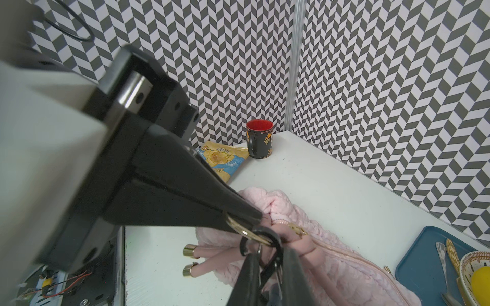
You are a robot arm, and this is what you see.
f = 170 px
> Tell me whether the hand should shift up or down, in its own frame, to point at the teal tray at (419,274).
down
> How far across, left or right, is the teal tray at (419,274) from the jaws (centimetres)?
32.8 right
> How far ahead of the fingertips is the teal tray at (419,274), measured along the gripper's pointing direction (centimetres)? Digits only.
14.8
